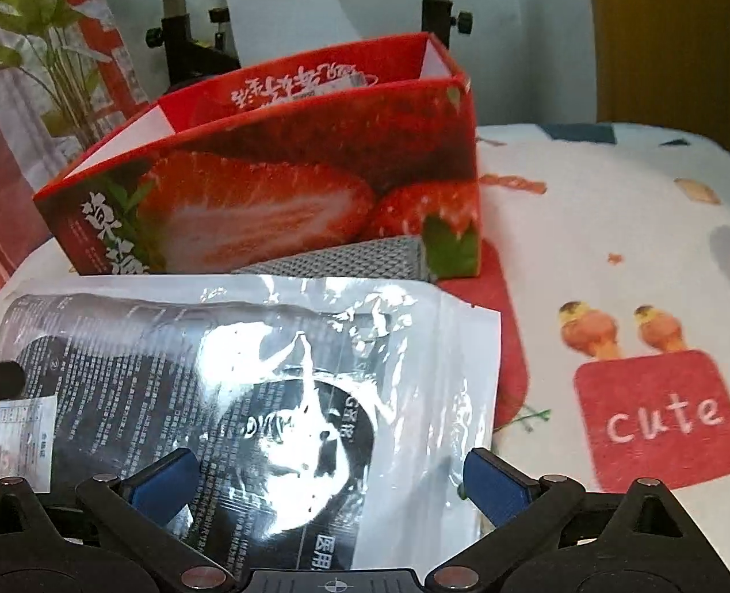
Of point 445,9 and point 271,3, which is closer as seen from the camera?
point 445,9

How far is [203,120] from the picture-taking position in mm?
426

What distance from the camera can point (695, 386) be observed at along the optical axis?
17.5 centimetres

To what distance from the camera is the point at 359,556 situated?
0.407 feet

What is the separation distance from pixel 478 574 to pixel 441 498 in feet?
0.272

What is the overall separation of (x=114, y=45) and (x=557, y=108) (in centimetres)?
98.6

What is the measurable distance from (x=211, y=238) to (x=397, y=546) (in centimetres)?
21.5

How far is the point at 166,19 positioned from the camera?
2.531 ft

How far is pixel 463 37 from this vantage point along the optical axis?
39.91 inches

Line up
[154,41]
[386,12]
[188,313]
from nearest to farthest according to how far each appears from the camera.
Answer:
[188,313]
[154,41]
[386,12]

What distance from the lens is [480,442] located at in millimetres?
147

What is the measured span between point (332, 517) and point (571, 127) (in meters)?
0.505

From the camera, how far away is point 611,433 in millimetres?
172

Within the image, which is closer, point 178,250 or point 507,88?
point 178,250

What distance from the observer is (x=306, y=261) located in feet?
0.798

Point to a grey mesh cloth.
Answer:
[352,259]

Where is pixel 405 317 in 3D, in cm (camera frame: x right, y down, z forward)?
(1.5, 0.8, 15.7)

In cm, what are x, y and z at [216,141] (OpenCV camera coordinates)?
(-8.1, -8.9, 21.8)
